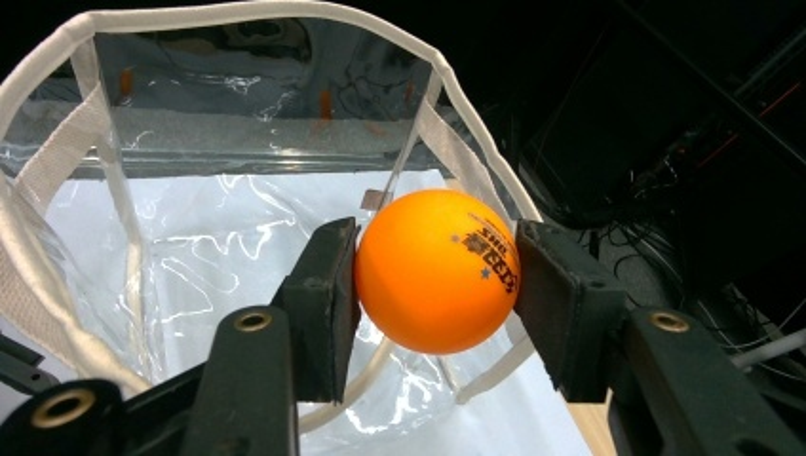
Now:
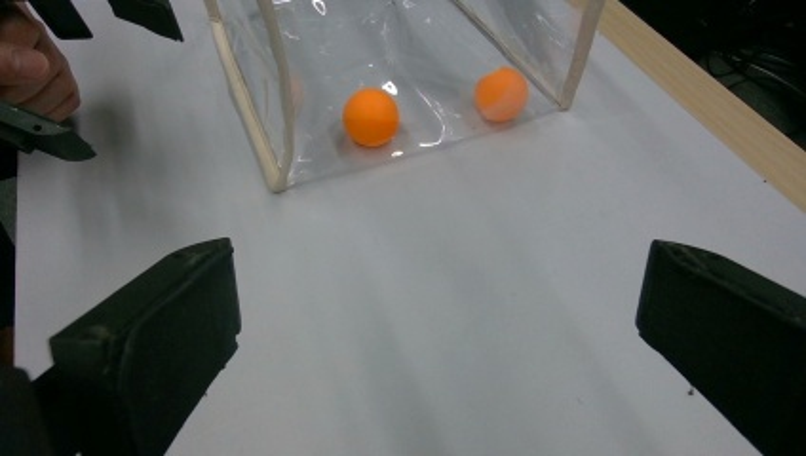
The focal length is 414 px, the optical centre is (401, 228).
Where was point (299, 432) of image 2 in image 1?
out of view
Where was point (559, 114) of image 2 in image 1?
[456, 408]
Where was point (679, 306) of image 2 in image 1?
on the gripper
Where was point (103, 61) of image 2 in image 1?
out of view
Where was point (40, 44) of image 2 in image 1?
out of view
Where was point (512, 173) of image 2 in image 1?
out of view
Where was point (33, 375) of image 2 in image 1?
out of view
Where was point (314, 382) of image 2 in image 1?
out of view
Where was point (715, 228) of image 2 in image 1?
out of view
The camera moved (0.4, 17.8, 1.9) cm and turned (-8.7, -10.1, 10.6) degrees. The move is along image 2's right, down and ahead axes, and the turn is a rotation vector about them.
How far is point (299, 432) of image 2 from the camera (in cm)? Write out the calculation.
Match in image 1: out of view, so can't triangulate
Estimated depth ≈ 20.2 cm
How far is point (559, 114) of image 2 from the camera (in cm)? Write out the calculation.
Match in image 1: (456, 408)
Lens distortion: small
Corrected for the turn = (456, 408) rotated by (8.7, 10.1, -10.6) degrees = (555, 324)
Parallax in y = 324 - 114 = 210 px
Pixels from centre = 324 - 228 = 96 px
Depth = (focal length * move down - pixels from centre * move ahead) / parallax = (414 * 17.8 - 96 * 1.9) / 210 = (7369.2 - 182.4) / 210 = 7186.8 / 210 = 34.2 cm
